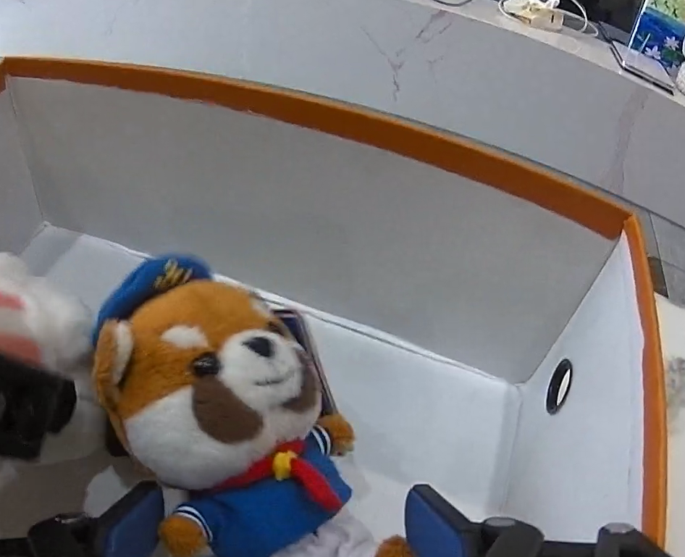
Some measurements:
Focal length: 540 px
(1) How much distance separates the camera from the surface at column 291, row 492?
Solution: ~154 mm
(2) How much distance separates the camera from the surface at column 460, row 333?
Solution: ~250 mm
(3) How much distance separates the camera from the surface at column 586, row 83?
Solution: ~1095 mm
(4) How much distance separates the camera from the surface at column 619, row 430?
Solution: ~140 mm
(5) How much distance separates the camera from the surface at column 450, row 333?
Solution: ~253 mm
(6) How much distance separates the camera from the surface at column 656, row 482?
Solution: ~108 mm
